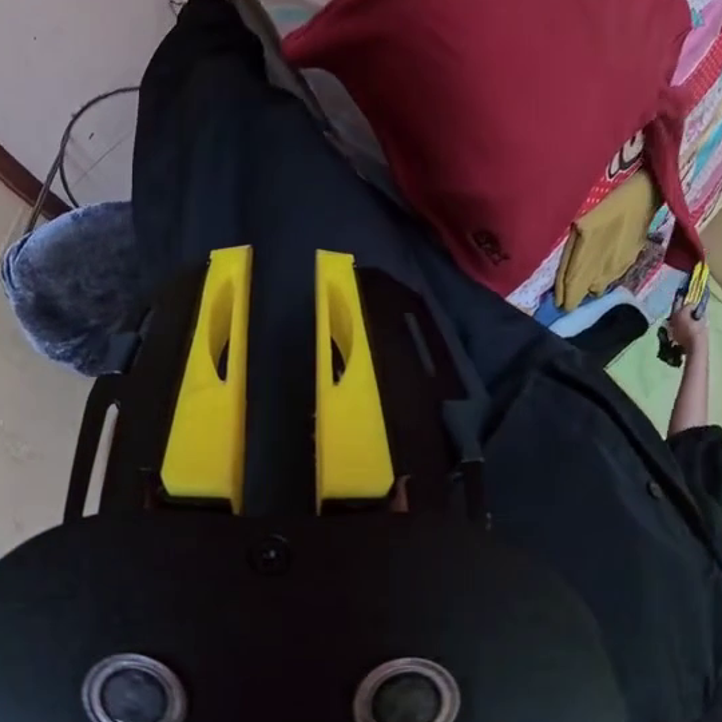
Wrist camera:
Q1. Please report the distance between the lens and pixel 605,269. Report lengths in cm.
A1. 60.9 cm

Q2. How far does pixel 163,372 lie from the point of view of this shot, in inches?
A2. 3.0 in

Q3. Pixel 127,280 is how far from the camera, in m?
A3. 0.359 m

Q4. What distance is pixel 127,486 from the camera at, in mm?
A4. 60 mm

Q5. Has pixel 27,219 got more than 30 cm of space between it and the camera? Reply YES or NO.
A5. YES

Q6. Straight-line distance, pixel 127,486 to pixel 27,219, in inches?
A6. 30.3 in

